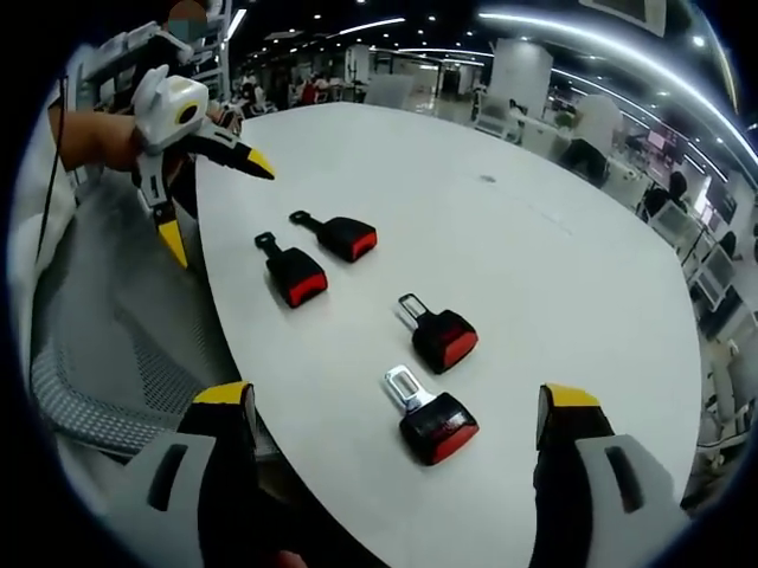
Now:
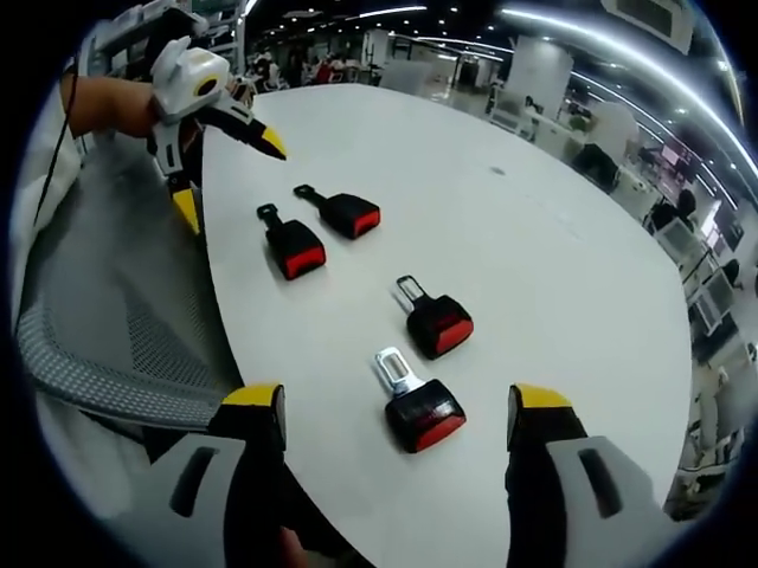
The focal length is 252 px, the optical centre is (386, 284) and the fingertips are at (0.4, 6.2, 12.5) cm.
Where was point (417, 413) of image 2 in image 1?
[431, 426]
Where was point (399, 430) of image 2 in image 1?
[415, 444]
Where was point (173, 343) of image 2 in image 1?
[181, 374]
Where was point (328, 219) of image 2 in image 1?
[326, 244]
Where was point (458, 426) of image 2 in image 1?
[472, 435]
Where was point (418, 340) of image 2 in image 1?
[425, 356]
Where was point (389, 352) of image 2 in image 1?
[397, 370]
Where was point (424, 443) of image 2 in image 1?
[440, 455]
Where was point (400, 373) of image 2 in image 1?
[411, 390]
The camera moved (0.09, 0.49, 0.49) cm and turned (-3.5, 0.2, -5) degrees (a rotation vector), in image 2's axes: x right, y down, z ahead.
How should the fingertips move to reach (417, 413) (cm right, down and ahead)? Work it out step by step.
In image 1: (431, 426)
Lens distortion: too large to triangulate
Depth by eye ≈ 16.7 cm
Right of the camera ≈ 2.3 cm
Down from the camera ≈ 9.4 cm
Offset = (right, down, depth) - fingertips = (2.3, 9.4, 16.7) - (0.4, 6.2, 12.5) = (1.9, 3.2, 4.2) cm
Between the fingers? no
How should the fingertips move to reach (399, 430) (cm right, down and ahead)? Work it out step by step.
In image 1: (415, 444)
Lens distortion: too large to triangulate
Depth by eye ≈ 16.6 cm
Right of the camera ≈ 1.0 cm
Down from the camera ≈ 10.9 cm
Offset = (right, down, depth) - fingertips = (1.0, 10.9, 16.6) - (0.4, 6.2, 12.5) = (0.6, 4.7, 4.1) cm
Between the fingers? no
